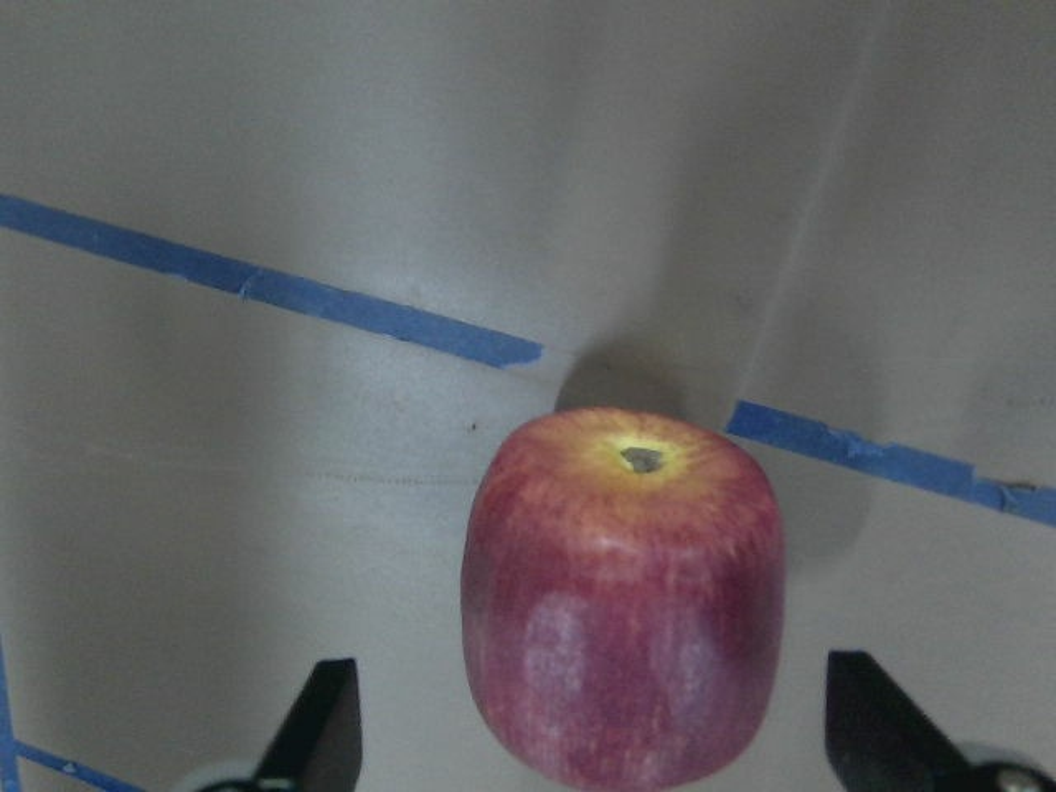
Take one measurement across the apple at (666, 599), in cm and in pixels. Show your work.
Real span ≈ 6.8 cm
Edge pixels: (461, 599), (782, 599)
Span in pixels = 782 - 461 = 321 px
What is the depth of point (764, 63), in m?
0.162
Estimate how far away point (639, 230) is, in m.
0.181
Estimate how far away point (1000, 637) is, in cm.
20.2
